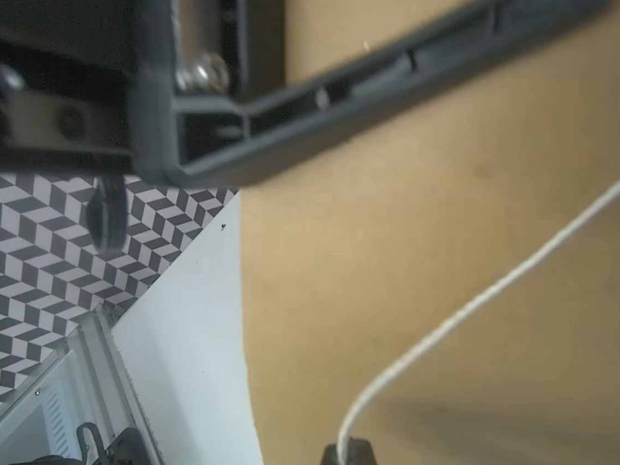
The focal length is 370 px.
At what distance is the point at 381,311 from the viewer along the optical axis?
0.295 ft

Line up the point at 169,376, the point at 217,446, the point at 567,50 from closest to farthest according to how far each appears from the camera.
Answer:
the point at 567,50, the point at 217,446, the point at 169,376

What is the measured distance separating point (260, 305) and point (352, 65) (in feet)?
0.206

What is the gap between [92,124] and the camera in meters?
0.076

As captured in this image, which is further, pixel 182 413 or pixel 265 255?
pixel 182 413

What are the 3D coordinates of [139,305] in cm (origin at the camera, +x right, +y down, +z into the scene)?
(-24.0, 9.9, 52.8)

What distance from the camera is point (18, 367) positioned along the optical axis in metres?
0.531

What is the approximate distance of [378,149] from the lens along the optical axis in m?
0.077

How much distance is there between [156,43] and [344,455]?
91 mm

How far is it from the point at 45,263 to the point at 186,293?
180 mm

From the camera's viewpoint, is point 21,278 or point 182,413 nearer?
point 182,413

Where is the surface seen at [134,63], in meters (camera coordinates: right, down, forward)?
(-0.034, -0.031, 0.075)

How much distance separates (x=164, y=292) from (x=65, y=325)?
0.526 feet

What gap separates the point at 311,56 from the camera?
7.7 cm

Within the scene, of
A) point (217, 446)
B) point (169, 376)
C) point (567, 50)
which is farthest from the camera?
point (169, 376)

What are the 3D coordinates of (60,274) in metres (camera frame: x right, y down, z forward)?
(-0.333, 0.054, 0.503)

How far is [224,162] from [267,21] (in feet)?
0.090

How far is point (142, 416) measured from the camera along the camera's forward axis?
16.91 inches

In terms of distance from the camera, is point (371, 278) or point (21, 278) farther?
point (21, 278)

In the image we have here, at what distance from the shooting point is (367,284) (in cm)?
8.9

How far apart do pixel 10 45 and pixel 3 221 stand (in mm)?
476

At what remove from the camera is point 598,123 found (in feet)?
0.211

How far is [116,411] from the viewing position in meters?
0.442
